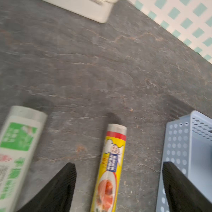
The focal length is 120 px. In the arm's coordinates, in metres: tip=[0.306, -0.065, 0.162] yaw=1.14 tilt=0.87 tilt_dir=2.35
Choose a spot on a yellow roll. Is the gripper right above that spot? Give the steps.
Yellow roll: pixel (111, 165)
Where the gripper would land: (86, 156)
Gap right in the image ≈ 0.039 m
Gap up in the image ≈ -0.012 m
Image right, in the arm's axes = (cos(yaw), sin(yaw)) = (cos(1.14), sin(1.14)) = (0.418, 0.909)
Image up, in the arm's axes = (-sin(yaw), cos(yaw)) = (-0.909, 0.418)
Move = gap right · image right + gap up · image up = 0.039 · (0.418, 0.909) + (-0.012) · (-0.909, 0.418) = (0.027, 0.030) m
Goal = tip + move = (0.306, -0.065) + (0.027, 0.030) = (0.333, -0.035) m
Distance to move = √(0.027² + 0.030²) = 0.040 m
Lined up (within 0.02 m)? 0.040 ≥ 0.02, so no
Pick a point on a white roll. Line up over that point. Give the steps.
White roll: pixel (6, 155)
Where the gripper would land: (86, 156)
Gap right in the image ≈ -0.109 m
Gap up in the image ≈ 0.007 m
Image right, in the arm's axes = (cos(yaw), sin(yaw)) = (cos(1.14), sin(1.14)) = (0.418, 0.909)
Image up, in the arm's axes = (-sin(yaw), cos(yaw)) = (-0.909, 0.418)
Move = gap right · image right + gap up · image up = -0.109 · (0.418, 0.909) + 0.007 · (-0.909, 0.418) = (-0.052, -0.096) m
Goal = tip + move = (0.306, -0.065) + (-0.052, -0.096) = (0.254, -0.161) m
Distance to move = √((-0.052)² + (-0.096)²) = 0.109 m
Lined up before the move (within 0.02 m)? 0.109 ≥ 0.02, so no
